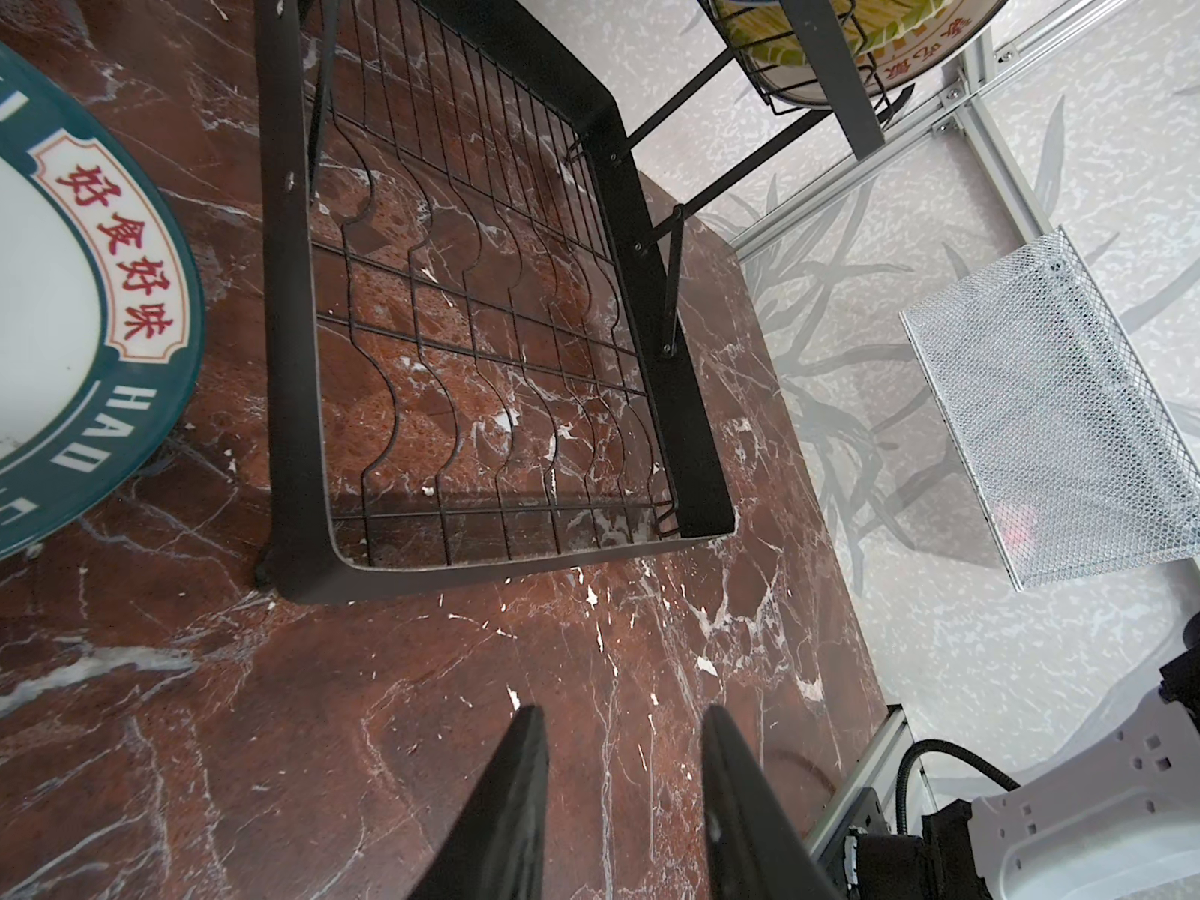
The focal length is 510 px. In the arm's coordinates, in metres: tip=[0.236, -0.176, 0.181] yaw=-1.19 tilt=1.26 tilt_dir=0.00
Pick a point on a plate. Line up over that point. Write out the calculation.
Plate: pixel (57, 276)
Spot straight below the gripper: (281, 780)
Error right in the image ≈ -0.129 m
Error up in the image ≈ 0.139 m
Image right, in the arm's axes = (cos(yaw), sin(yaw)) = (cos(-1.19), sin(-1.19)) = (0.372, -0.928)
Image up, in the arm's axes = (-sin(yaw), cos(yaw)) = (0.928, 0.372)
Move = error right × image right + error up × image up = -0.129 × (0.372, -0.928) + 0.139 × (0.928, 0.372) = (0.081, 0.171) m
Target = tip + move = (0.236, -0.176) + (0.081, 0.171) = (0.317, -0.005) m
Distance to move = √(0.081² + 0.171²) = 0.189 m
Lined up to begin with (within 0.02 m)? 0.189 ≥ 0.02, so no
